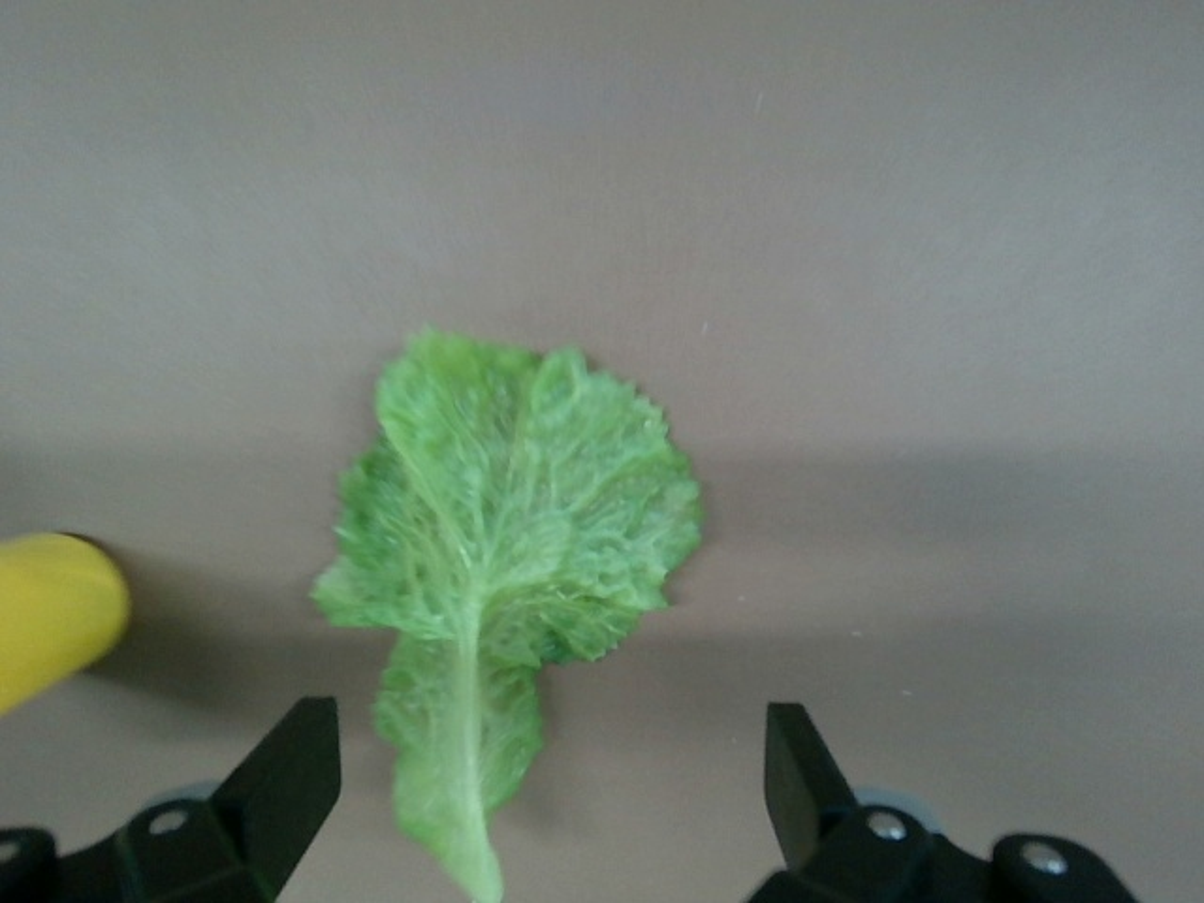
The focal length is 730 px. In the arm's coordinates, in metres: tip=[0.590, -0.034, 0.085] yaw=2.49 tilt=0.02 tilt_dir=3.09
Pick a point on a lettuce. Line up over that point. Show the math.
Lettuce: pixel (520, 499)
Where the gripper would land: (568, 610)
Offset right in the picture ≈ -0.013 m
Offset up in the picture ≈ 0.039 m
Picture right, in the arm's axes = (cos(yaw), sin(yaw)) = (cos(2.49), sin(2.49)) = (-0.795, 0.606)
Picture up, in the arm's axes = (-sin(yaw), cos(yaw)) = (-0.606, -0.795)
Move = offset right × picture right + offset up × picture up = -0.013 × (-0.795, 0.606) + 0.039 × (-0.606, -0.795) = (-0.013, -0.039) m
Target = tip + move = (0.590, -0.034) + (-0.013, -0.039) = (0.577, -0.073) m
Length of the move = √((-0.013)² + (-0.039)²) = 0.041 m
Lined up already (within 0.02 m)? 0.041 ≥ 0.02, so no
